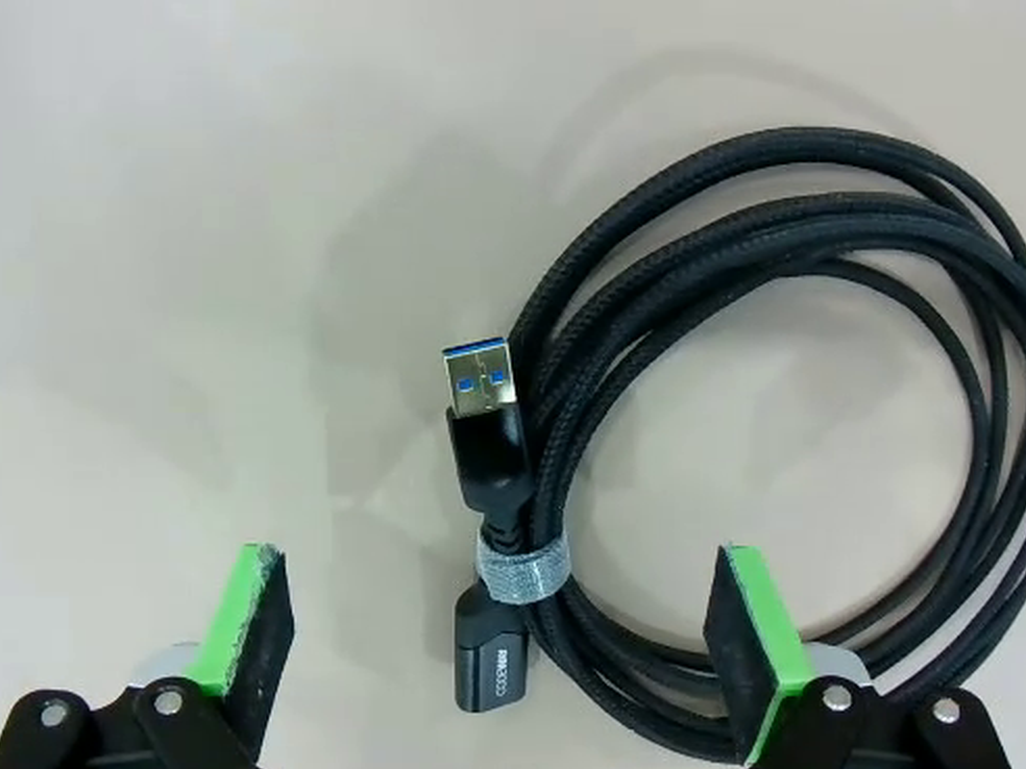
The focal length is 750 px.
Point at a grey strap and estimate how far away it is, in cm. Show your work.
Pixel: (518, 580)
Endpoints: (478, 569), (570, 567)
Apparent size = √((570 - 478)² + (569 - 567)²) = 92 px
True size ≈ 1.9 cm
Distance from the camera = focal length × true size / apparent size = 750 × 1.9 / 92 = 15.5 cm
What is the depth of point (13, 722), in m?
0.085
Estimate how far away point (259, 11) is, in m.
0.132
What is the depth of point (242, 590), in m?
0.121
